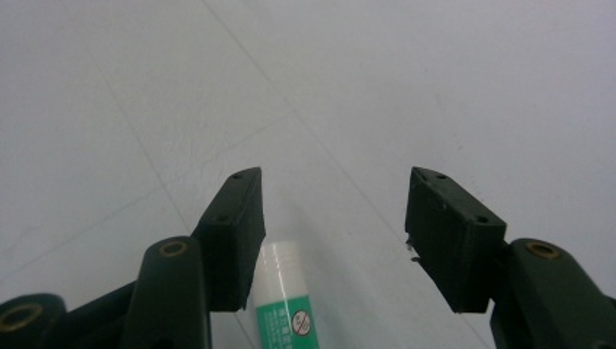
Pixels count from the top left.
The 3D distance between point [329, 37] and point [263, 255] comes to 16.6 cm.
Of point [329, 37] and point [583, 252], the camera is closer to point [583, 252].
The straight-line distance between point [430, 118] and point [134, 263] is 19.5 cm.
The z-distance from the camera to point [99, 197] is 18.0 cm.
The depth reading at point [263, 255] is 14.4 cm.
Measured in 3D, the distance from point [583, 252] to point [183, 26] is 29.4 cm.
